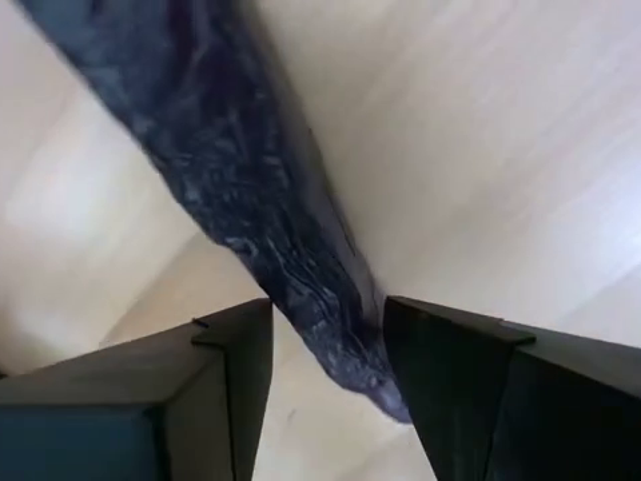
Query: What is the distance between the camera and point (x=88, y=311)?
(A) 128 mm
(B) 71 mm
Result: A
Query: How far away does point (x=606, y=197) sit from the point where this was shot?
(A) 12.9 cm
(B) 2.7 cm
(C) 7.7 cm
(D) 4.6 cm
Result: A
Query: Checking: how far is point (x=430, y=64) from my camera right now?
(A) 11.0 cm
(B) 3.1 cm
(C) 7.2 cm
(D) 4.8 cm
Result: A
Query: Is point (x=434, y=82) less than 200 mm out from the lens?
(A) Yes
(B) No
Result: A
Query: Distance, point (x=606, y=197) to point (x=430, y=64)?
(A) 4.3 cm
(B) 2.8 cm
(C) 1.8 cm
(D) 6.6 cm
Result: D
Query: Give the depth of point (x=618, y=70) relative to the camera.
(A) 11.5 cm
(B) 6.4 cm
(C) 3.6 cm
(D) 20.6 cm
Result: A
